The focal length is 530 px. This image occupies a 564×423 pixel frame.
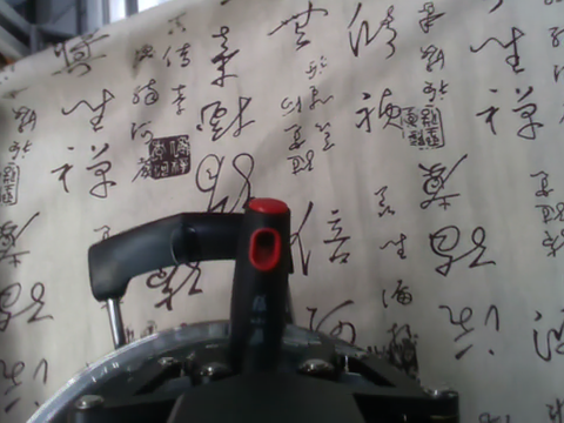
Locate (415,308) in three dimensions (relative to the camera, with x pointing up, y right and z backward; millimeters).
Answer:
(-66, 90, -362)

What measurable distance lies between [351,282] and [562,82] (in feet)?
0.675

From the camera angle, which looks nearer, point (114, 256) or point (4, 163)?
point (114, 256)

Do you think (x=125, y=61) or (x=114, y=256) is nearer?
(x=114, y=256)

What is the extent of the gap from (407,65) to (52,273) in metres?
0.295

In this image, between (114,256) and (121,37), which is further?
(121,37)

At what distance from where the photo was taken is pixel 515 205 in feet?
1.213

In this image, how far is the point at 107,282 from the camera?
27.0 cm

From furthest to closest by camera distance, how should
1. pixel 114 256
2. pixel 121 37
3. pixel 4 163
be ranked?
pixel 4 163 > pixel 121 37 > pixel 114 256

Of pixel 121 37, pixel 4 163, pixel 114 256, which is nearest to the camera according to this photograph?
pixel 114 256

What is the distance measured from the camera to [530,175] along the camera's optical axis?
372 millimetres

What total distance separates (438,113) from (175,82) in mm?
193

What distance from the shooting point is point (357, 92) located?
0.385 metres

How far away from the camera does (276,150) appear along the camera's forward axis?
381 millimetres

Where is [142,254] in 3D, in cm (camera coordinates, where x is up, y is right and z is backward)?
(-2.2, -7.0, -26.7)

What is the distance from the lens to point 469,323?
35.9 centimetres

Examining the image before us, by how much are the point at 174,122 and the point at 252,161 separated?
0.215ft

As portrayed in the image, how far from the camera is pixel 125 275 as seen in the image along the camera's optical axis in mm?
269

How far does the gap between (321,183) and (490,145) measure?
0.122 meters

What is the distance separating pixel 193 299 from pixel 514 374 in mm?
220

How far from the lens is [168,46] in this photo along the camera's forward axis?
39.0 centimetres

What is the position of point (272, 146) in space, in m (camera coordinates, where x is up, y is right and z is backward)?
(0.047, -0.007, -0.382)

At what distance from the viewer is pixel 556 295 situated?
1.182 ft
